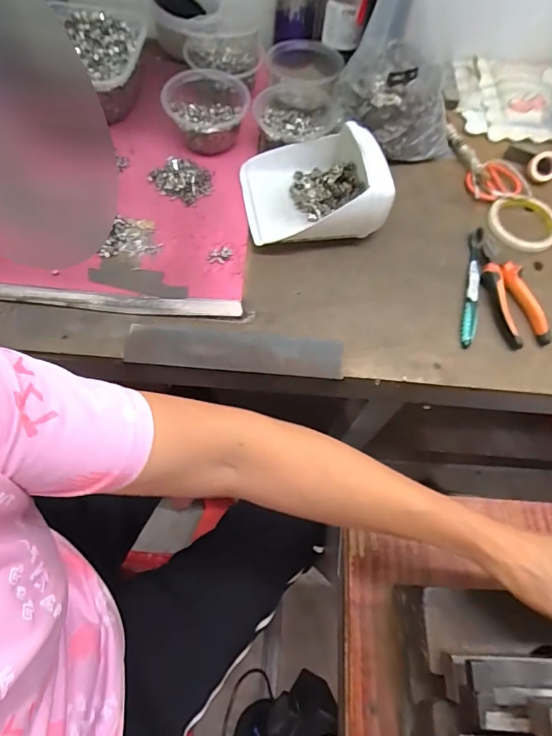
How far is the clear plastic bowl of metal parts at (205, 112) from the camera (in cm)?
61.1
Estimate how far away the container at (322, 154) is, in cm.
57.1
